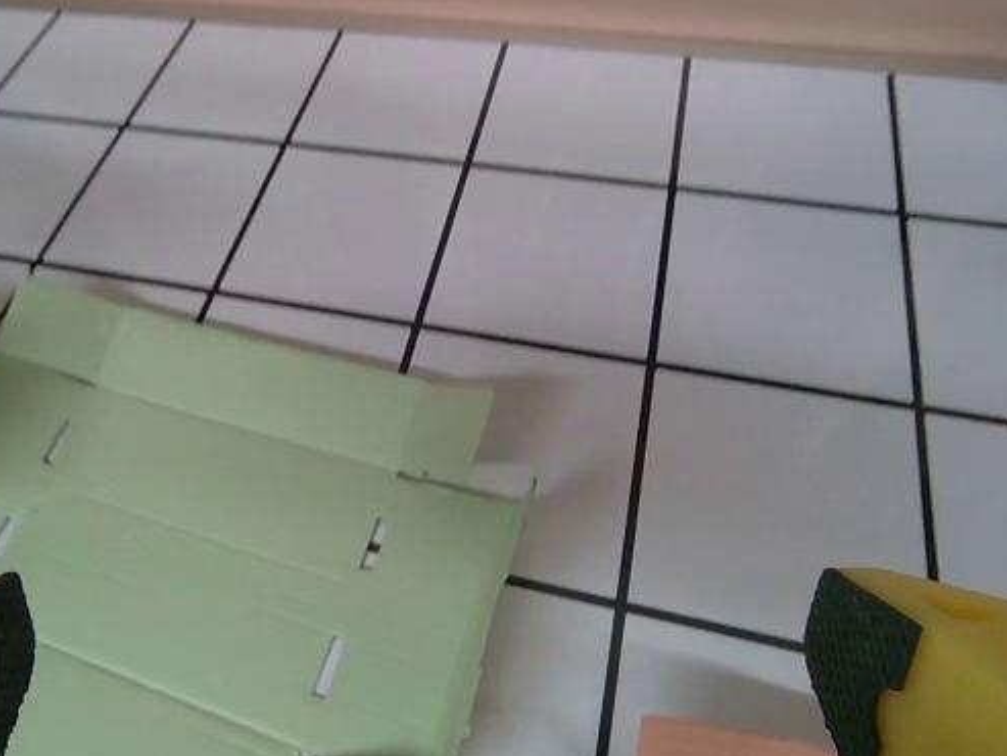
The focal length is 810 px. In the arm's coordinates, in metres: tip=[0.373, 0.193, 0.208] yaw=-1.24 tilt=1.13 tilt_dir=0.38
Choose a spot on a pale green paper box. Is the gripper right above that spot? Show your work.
Pale green paper box: pixel (186, 544)
Going straight down, the gripper lands: below the picture
Offset right in the picture ≈ -0.108 m
Offset up in the picture ≈ 0.093 m
Picture right, in the arm's axes = (cos(yaw), sin(yaw)) = (cos(-1.24), sin(-1.24)) = (0.325, -0.946)
Picture up, in the arm's axes = (-sin(yaw), cos(yaw)) = (0.946, 0.325)
Move = offset right · picture right + offset up · picture up = -0.108 · (0.325, -0.946) + 0.093 · (0.946, 0.325) = (0.053, 0.132) m
Target = tip + move = (0.373, 0.193) + (0.053, 0.132) = (0.426, 0.325) m
Length of the move = √(0.053² + 0.132²) = 0.142 m
Lined up (within 0.02 m)? 0.142 ≥ 0.02, so no
